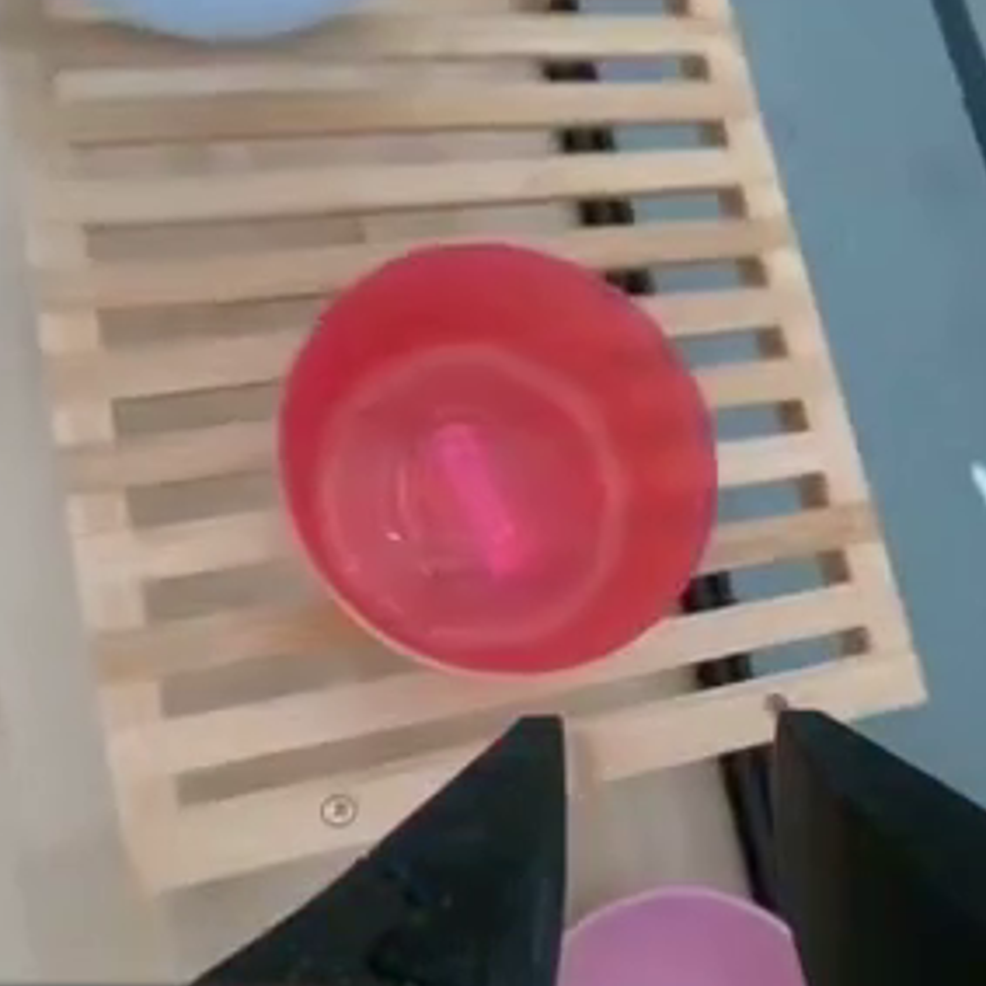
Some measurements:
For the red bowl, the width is 0.119 m.
